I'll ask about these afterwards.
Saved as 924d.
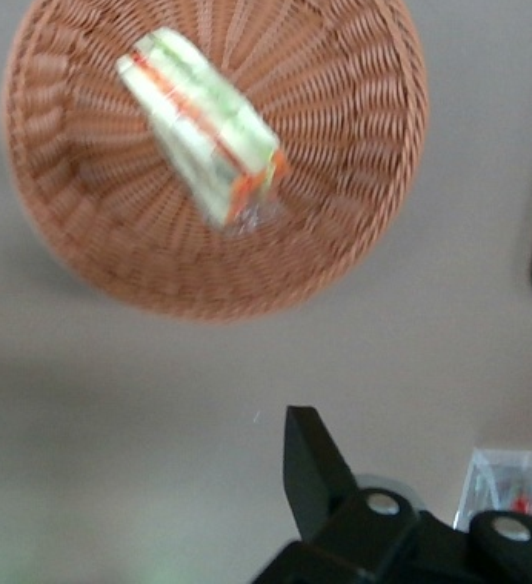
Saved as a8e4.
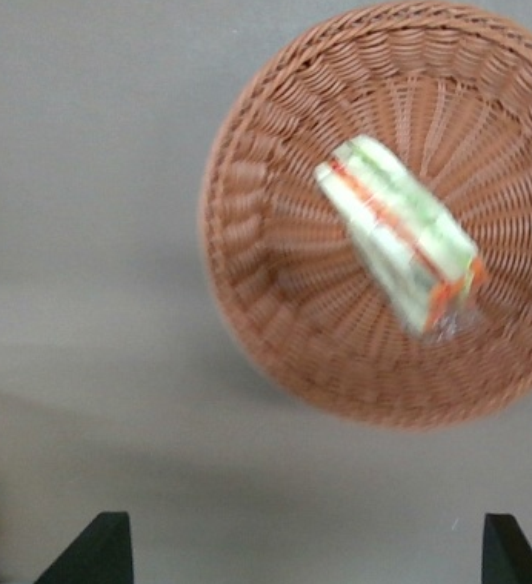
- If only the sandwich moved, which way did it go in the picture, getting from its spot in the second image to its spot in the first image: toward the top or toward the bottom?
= toward the top
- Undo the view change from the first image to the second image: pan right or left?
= right
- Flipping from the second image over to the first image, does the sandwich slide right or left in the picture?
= left
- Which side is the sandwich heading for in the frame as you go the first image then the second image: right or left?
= right
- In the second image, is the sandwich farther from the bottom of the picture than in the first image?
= no
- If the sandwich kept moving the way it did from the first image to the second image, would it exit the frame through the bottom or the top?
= the bottom
